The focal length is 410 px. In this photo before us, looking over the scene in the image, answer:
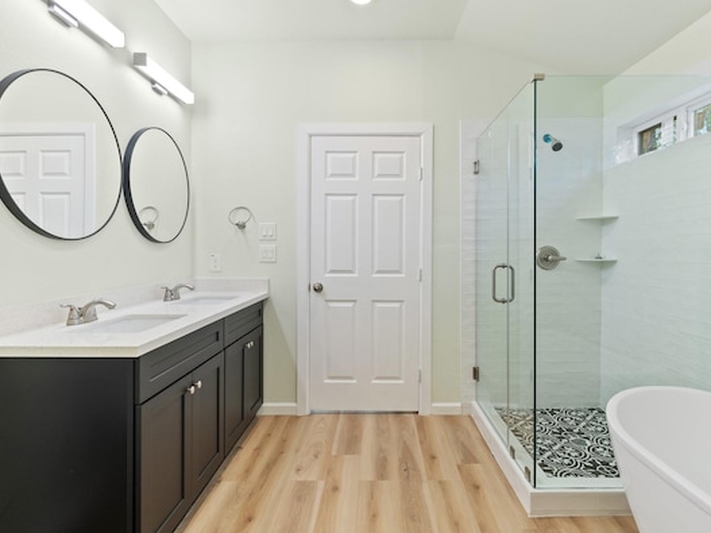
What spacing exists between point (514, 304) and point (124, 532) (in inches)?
77.6

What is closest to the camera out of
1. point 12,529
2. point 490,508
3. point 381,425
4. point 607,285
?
point 12,529

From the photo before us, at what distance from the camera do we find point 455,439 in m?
2.55

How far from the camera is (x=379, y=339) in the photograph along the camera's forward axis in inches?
116

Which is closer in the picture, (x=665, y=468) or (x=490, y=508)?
(x=665, y=468)

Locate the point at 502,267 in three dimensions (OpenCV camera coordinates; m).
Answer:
(0.89, 0.01, 2.39)

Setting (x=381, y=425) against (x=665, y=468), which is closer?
(x=665, y=468)

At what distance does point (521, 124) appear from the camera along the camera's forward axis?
2083 millimetres

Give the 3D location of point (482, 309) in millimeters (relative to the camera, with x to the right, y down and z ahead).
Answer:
(889, 301, 2784)

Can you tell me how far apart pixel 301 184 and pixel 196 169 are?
30.9 inches

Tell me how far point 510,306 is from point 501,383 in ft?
1.66

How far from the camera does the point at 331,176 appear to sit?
293 cm

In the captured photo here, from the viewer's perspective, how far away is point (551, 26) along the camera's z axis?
2386 millimetres

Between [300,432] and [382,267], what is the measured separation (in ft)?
4.07

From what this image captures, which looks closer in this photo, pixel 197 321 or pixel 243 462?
pixel 197 321

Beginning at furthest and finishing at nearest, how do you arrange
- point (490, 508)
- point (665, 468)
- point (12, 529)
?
point (490, 508) > point (12, 529) > point (665, 468)

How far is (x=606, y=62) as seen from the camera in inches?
98.3

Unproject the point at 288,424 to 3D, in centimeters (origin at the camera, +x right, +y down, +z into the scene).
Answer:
(-46, 109, 284)

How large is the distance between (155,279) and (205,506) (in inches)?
52.1

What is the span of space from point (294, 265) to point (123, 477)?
175 centimetres

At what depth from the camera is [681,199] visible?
195 centimetres

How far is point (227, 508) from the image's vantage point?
6.27ft

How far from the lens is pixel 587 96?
2115 millimetres
